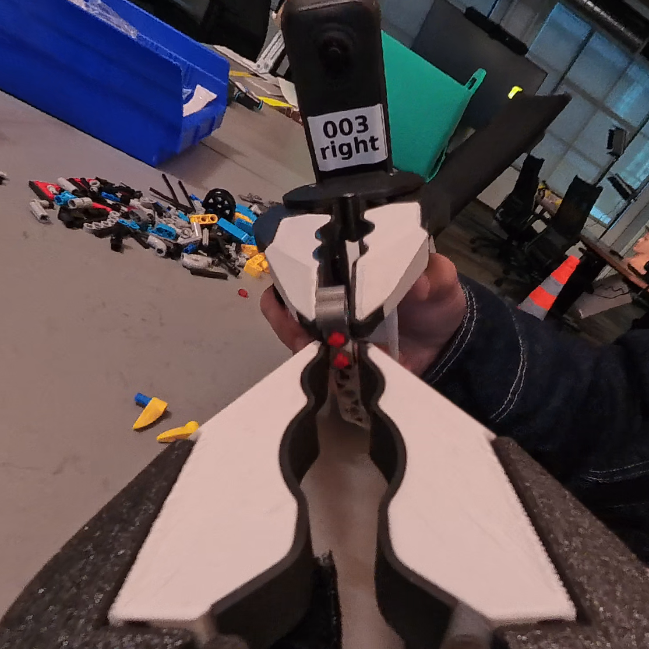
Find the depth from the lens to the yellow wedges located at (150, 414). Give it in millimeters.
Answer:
I'd estimate 239 mm.
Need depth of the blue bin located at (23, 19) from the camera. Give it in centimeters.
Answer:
The camera is 47.6 cm from the blue bin located at (23, 19).
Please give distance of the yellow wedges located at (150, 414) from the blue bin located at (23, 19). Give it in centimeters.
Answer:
About 42.7 cm, straight-line.
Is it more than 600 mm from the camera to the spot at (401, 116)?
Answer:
yes
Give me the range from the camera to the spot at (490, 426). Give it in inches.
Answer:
I'd estimate 14.0 in.
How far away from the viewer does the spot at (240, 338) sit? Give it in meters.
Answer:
0.345 m.
